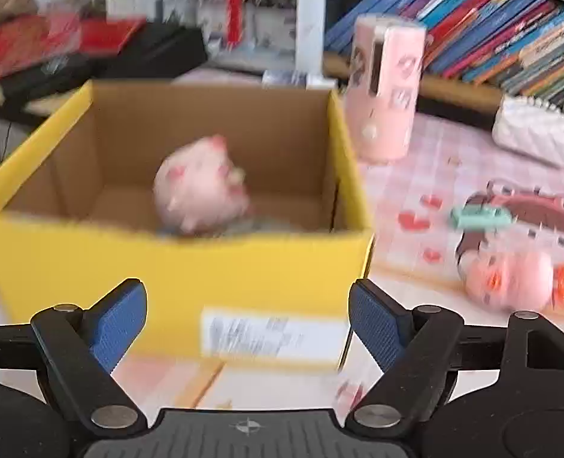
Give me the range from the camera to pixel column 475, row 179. Maybe 0.505 metres.
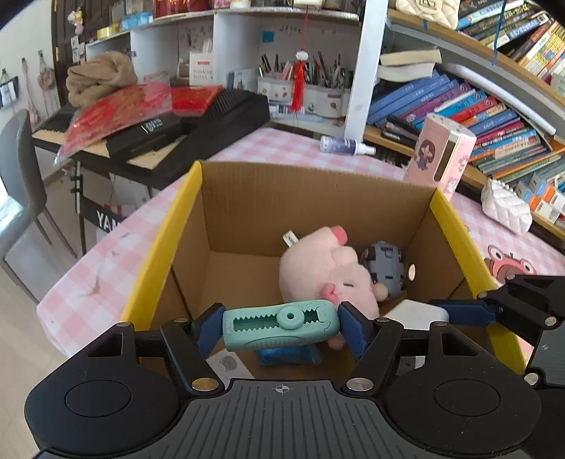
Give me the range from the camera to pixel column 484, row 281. Maybe 0.154 metres.
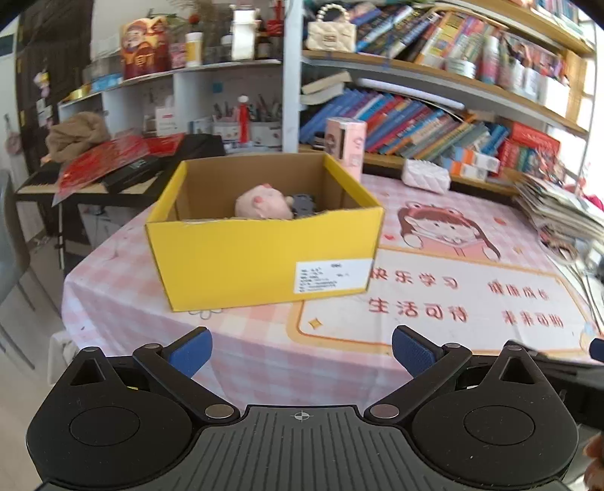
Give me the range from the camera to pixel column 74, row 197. Maybe 0.606 metres.
